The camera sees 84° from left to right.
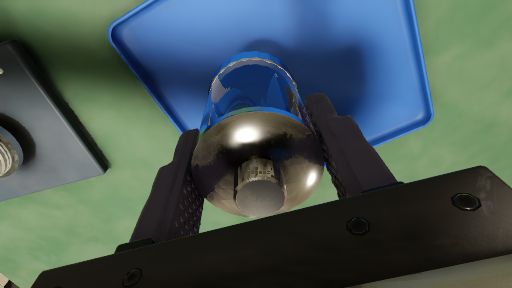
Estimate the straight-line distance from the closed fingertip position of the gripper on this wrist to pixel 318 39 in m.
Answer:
0.12

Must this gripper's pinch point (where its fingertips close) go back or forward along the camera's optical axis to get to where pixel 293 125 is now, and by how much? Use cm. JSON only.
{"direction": "back", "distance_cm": 4.4}

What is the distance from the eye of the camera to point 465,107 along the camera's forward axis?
268 millimetres

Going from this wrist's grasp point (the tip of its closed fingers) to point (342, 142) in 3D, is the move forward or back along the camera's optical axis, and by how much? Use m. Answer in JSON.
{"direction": "back", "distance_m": 0.050}

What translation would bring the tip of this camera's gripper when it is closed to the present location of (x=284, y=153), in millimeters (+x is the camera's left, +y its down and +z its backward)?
(-12, 12, 42)

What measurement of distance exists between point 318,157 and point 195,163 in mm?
50

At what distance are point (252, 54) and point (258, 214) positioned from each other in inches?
3.94

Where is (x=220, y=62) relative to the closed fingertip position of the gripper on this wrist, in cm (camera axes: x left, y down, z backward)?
(2.8, -5.8, -7.9)

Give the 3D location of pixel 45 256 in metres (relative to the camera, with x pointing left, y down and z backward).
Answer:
(0.265, 0.142, -0.358)

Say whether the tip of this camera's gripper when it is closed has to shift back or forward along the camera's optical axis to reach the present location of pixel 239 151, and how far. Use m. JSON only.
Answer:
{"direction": "back", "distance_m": 0.043}

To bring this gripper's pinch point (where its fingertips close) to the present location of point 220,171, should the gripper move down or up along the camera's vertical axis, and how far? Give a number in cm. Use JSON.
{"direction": "down", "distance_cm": 2.0}

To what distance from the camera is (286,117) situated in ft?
0.35

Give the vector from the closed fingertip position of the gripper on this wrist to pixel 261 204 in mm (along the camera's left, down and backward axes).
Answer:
(-3, 32, 44)

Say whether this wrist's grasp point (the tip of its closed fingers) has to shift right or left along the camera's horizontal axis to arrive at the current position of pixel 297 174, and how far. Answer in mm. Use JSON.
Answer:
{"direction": "right", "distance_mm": 17}

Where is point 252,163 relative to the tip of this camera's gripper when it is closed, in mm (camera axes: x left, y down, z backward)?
(1, 16, 43)

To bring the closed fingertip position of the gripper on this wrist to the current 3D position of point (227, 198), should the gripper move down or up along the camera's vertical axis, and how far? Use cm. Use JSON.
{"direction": "down", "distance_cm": 3.2}

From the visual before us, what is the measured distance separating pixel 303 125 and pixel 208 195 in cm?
5.1

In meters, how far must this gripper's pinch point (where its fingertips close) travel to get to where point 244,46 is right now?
0.10

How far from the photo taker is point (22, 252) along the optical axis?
1.156 ft

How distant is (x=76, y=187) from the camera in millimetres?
301
